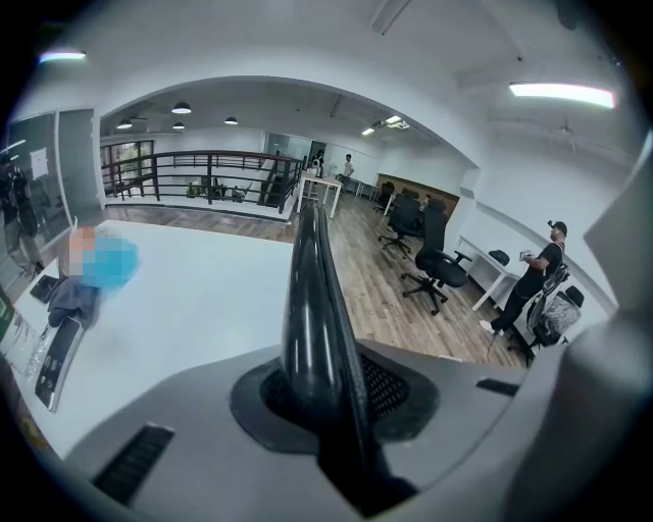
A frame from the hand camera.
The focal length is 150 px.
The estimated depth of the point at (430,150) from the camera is 354 centimeters.
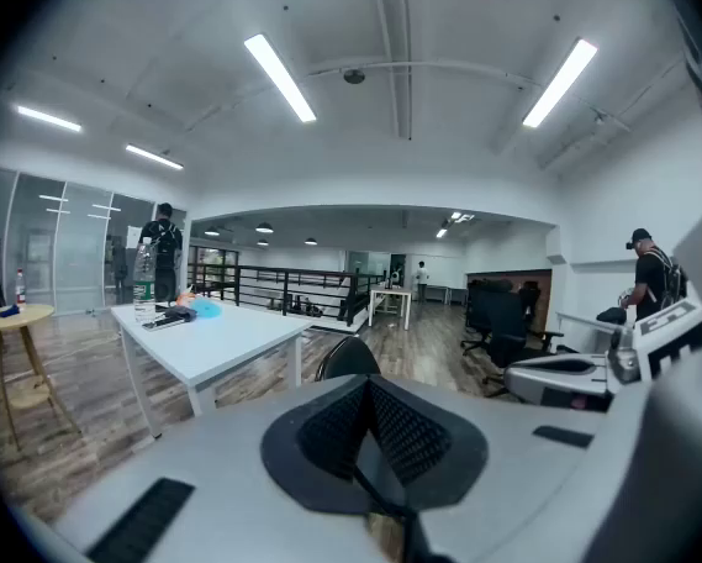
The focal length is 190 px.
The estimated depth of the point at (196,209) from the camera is 423 centimeters.
